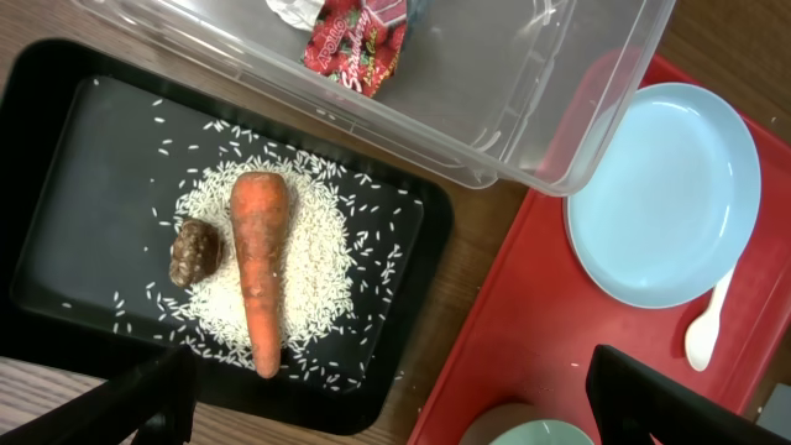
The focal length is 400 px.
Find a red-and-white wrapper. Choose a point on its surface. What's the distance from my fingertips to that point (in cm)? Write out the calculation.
Where the fingertips would meet: at (392, 365), depth: about 9.5 cm
Red-and-white wrapper: at (360, 43), depth: about 26.0 cm
Forward = object depth - fingertip depth = 26.0 - 9.5 = 16.5 cm
Right of the fingertips: about -2.2 cm
Down from the fingertips: about -15.1 cm
Distance = sqrt(forward^2 + right^2 + down^2) = sqrt(16.5^2 + (-2.2)^2 + (-15.1)^2) = 22.5 cm
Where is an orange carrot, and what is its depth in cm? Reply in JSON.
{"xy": [257, 265], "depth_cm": 25.9}
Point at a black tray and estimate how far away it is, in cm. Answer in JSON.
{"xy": [74, 162], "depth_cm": 25.8}
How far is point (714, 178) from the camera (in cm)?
34.6
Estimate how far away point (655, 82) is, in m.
0.328
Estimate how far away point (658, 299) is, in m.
0.342
